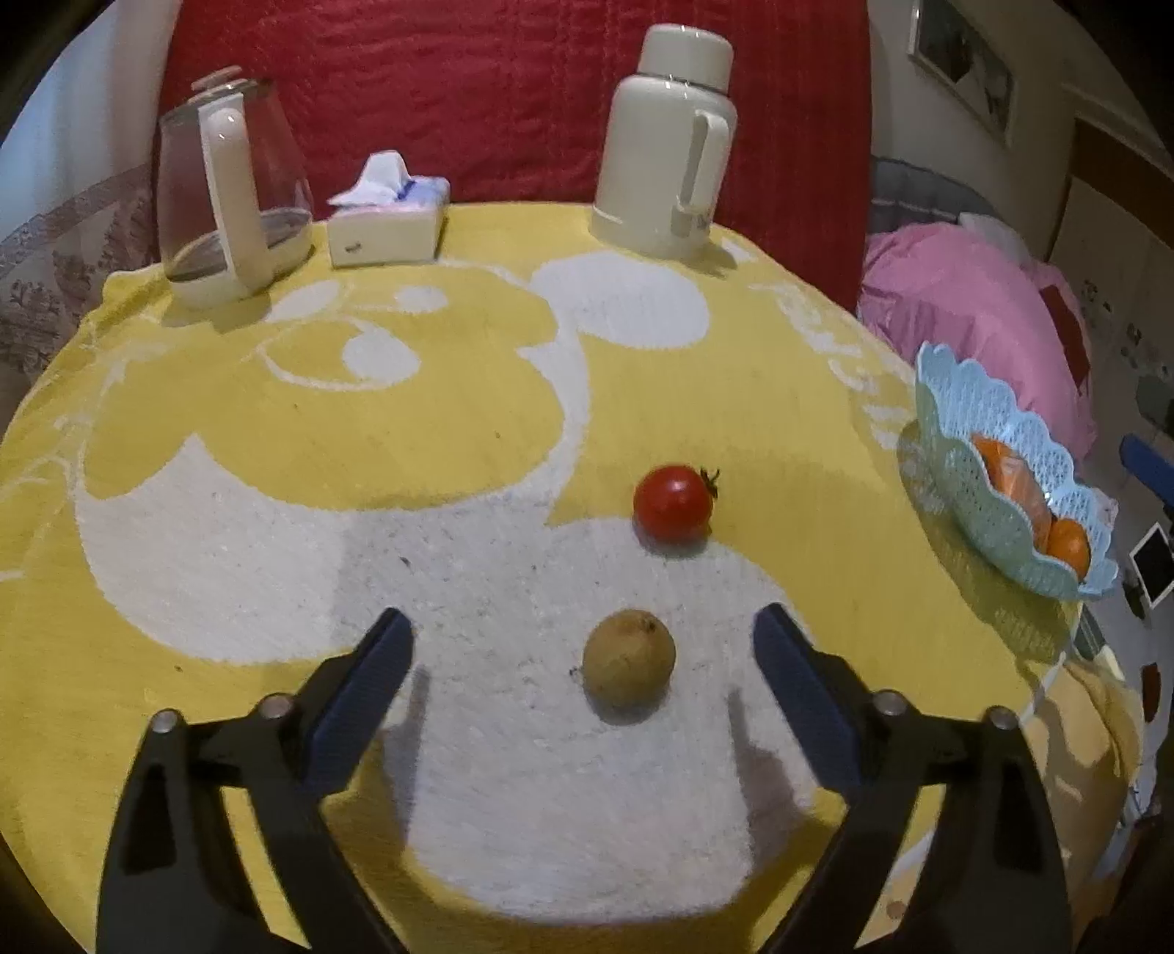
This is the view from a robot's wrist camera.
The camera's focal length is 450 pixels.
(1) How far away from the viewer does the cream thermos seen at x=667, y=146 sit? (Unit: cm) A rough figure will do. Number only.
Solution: 31
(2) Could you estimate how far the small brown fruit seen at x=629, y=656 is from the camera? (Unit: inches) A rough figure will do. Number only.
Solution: 5
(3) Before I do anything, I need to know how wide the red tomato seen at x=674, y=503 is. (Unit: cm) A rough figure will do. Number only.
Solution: 3
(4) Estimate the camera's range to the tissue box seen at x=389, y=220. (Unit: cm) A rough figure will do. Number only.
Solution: 29
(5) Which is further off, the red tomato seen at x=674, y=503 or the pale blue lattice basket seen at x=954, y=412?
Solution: pale blue lattice basket
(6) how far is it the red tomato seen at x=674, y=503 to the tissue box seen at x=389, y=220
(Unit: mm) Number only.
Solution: 319
